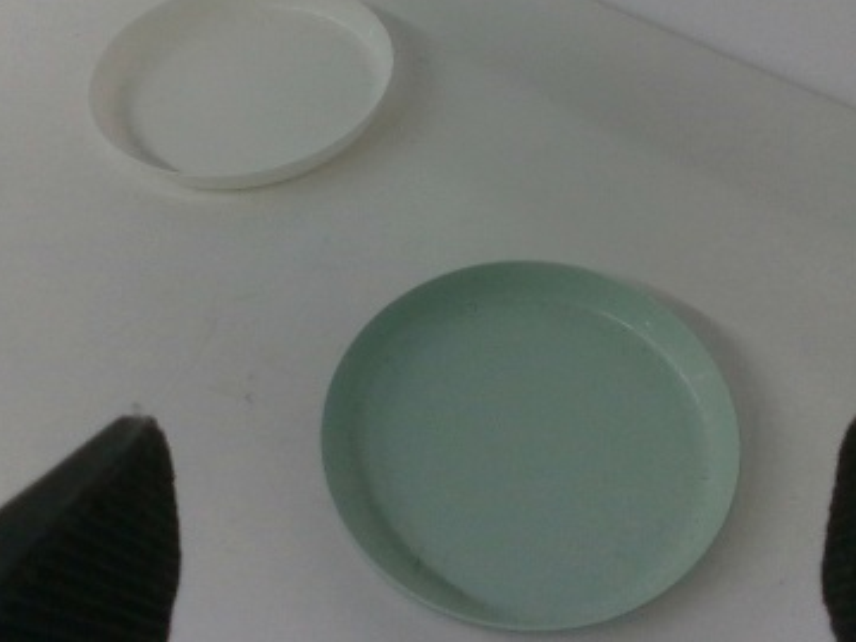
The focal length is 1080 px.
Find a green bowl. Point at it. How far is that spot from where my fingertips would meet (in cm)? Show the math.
Where the fingertips would meet: pixel (506, 497), depth ~ 11.9 cm
Green bowl: pixel (532, 440), depth ~ 49.9 cm
Forward = object depth - fingertip depth = 49.9 - 11.9 = 38.0 cm
Right of the fingertips ~ 3.3 cm
Down from the fingertips ~ 7.5 cm
Distance = sqrt(forward**2 + right**2 + down**2) = sqrt(38.0**2 + 3.3**2 + 7.5**2) = 38.9 cm
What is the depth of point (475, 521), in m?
0.47
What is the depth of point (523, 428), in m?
0.50
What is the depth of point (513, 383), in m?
0.52
